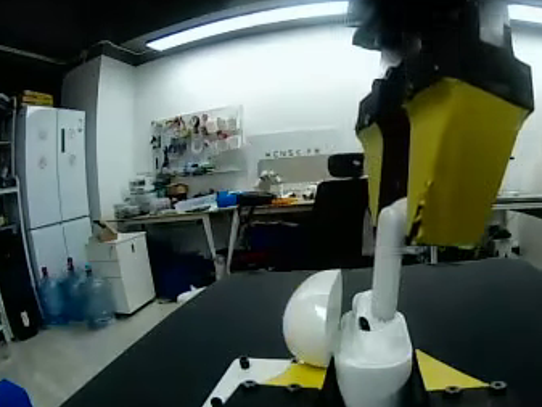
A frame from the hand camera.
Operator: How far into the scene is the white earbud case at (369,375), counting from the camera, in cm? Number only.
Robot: 9.0
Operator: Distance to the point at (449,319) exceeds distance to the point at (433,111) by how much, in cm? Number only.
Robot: 33.5
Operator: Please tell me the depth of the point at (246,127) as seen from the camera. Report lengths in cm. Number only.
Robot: 336.4
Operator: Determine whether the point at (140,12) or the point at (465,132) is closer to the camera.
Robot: point at (465,132)
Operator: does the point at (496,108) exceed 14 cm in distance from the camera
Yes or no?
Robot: No.
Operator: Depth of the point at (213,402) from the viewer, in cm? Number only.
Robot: 27.4
